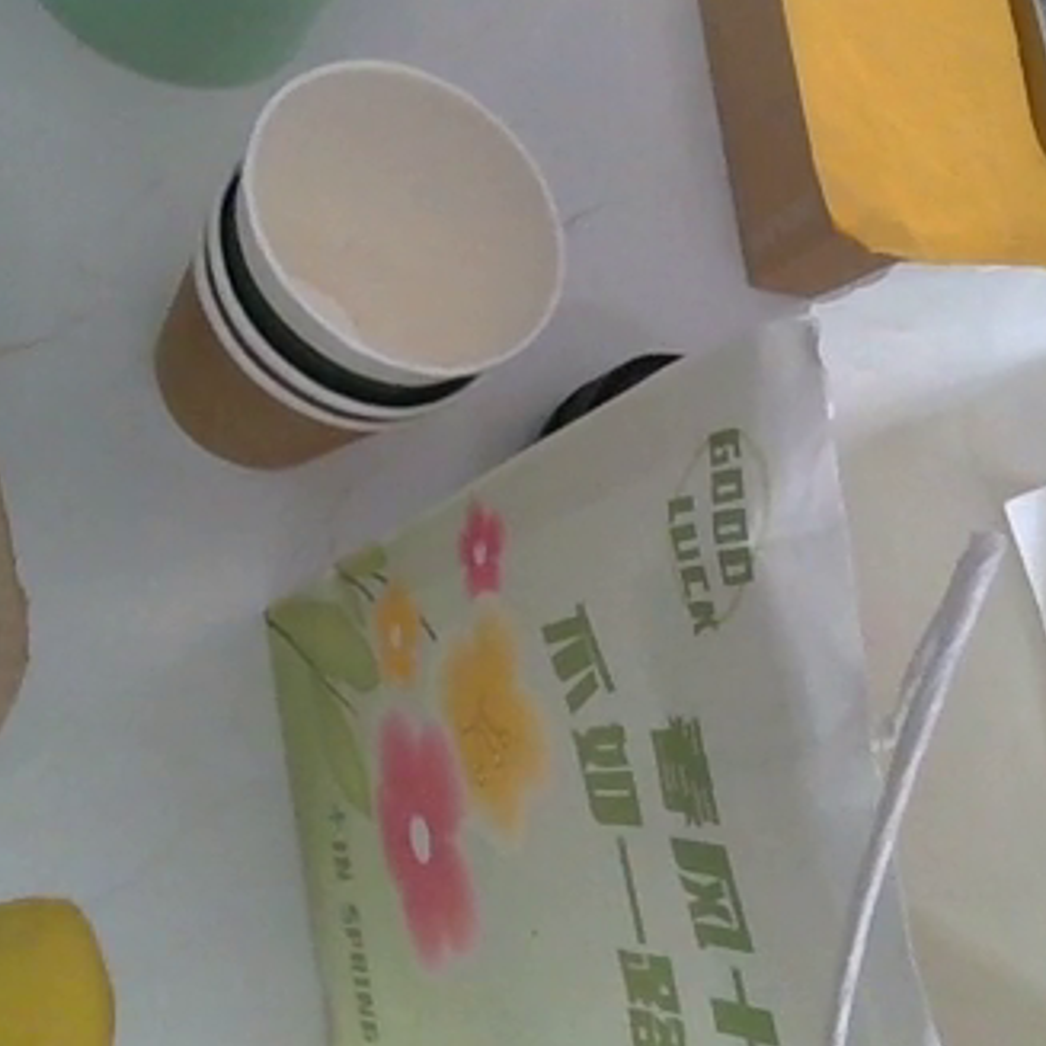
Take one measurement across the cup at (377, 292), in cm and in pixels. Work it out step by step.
Actual size ≈ 8.2 cm
Opposite edges: (216, 212), (508, 358)
Size in the image = √((508 − 216)² + (358 − 212)²) = 326 px
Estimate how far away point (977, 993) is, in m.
0.32
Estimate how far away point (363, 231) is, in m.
0.38
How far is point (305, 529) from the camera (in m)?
0.42
